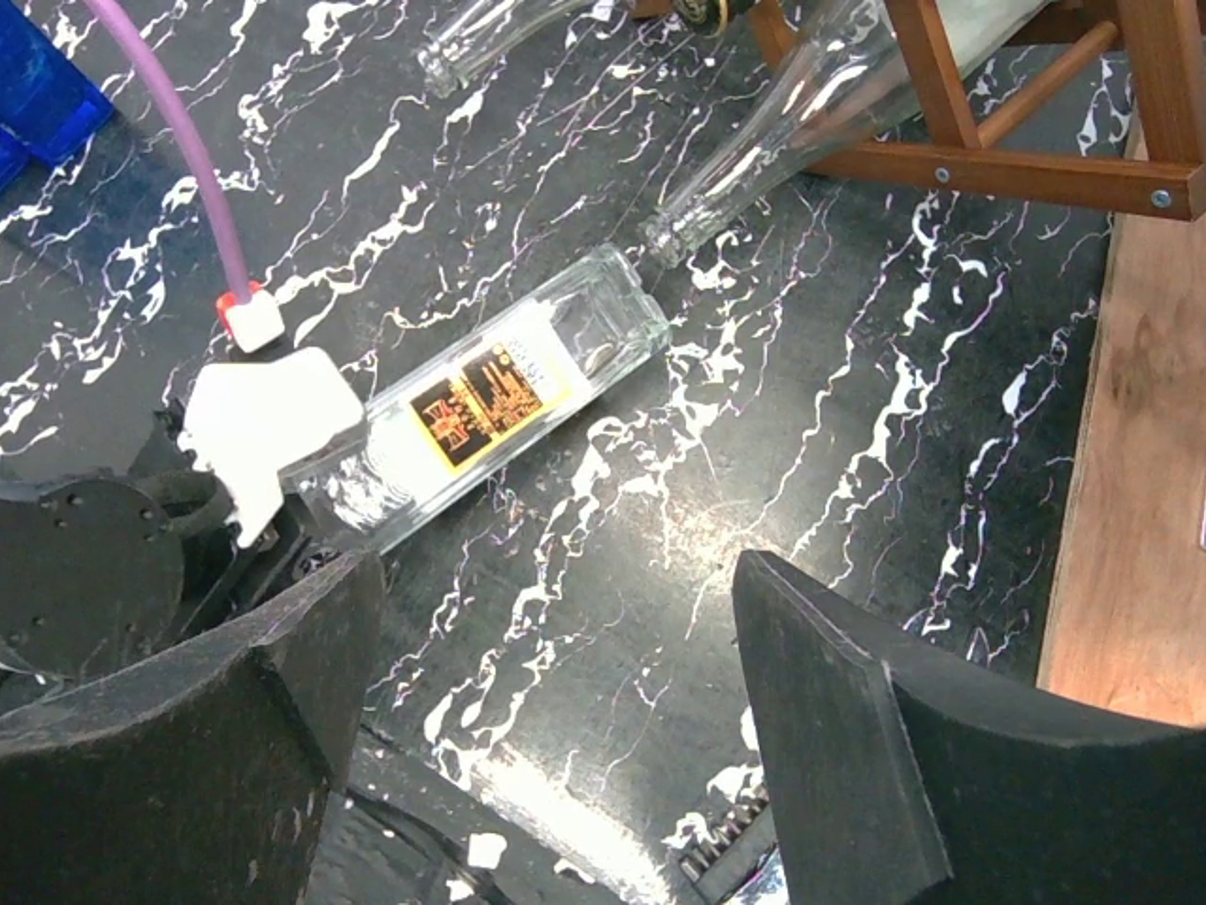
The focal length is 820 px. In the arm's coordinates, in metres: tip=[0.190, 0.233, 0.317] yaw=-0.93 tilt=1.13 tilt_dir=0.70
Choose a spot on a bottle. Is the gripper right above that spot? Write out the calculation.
Bottle: pixel (490, 400)
Going straight down, the gripper lands at: (625, 638)
Error right in the image ≈ -0.070 m
Error up in the image ≈ 0.130 m
Image right, in the arm's axes = (cos(yaw), sin(yaw)) = (cos(-0.93), sin(-0.93)) = (0.598, -0.802)
Image up, in the arm's axes = (-sin(yaw), cos(yaw)) = (0.802, 0.598)
Move = error right × image right + error up × image up = -0.070 × (0.598, -0.802) + 0.130 × (0.802, 0.598) = (0.062, 0.134) m
Goal = tip + move = (0.190, 0.233) + (0.062, 0.134) = (0.252, 0.367) m
Distance to move = √(0.062² + 0.134²) = 0.148 m
Lined up (within 0.02 m)? 0.148 ≥ 0.02, so no
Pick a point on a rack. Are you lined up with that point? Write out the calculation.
Rack: pixel (1063, 178)
Going straight down, the gripper lands at: (625, 638)
Error right in the image ≈ 0.193 m
Error up in the image ≈ 0.177 m
Image right, in the arm's axes = (cos(yaw), sin(yaw)) = (cos(-0.93), sin(-0.93)) = (0.598, -0.802)
Image up, in the arm's axes = (-sin(yaw), cos(yaw)) = (0.802, 0.598)
Move = error right × image right + error up × image up = 0.193 × (0.598, -0.802) + 0.177 × (0.802, 0.598) = (0.257, -0.049) m
Goal = tip + move = (0.190, 0.233) + (0.257, -0.049) = (0.447, 0.184) m
Distance to move = √(0.257² + (-0.049)²) = 0.262 m
Lined up (within 0.02 m)? 0.262 ≥ 0.02, so no
